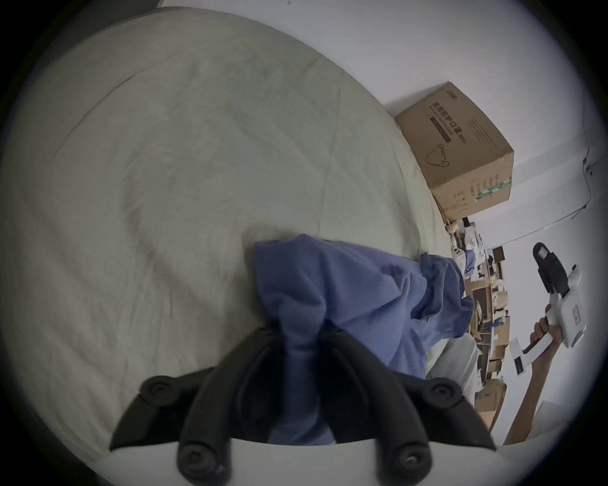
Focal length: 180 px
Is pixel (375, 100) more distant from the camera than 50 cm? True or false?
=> True
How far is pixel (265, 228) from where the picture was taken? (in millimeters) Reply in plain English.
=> The range from the camera to pixel (265, 228) is 122 mm.
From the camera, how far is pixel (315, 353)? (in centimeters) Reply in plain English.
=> From the lens, pixel (315, 353) is about 8.4 cm away.
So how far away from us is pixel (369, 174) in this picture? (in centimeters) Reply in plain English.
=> Pixel (369, 174) sits 25.0 cm from the camera.
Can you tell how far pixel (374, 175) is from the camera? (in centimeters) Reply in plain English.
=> Pixel (374, 175) is at a depth of 26.3 cm.
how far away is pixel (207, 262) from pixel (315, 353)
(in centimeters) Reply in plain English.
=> Between pixel (315, 353) and pixel (207, 262), the distance is 7.8 cm.
